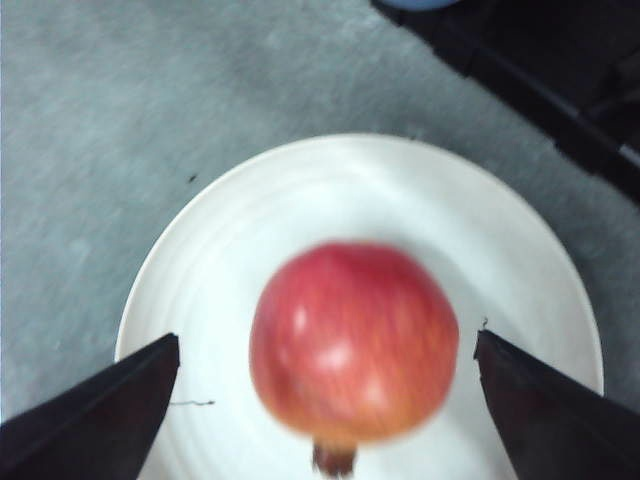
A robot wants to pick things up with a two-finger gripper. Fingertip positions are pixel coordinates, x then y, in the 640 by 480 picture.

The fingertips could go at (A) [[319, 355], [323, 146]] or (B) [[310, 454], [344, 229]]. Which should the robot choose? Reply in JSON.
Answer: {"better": "B", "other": "finger_hits_object"}

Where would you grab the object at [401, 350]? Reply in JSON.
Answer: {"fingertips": [[308, 457], [392, 231]]}

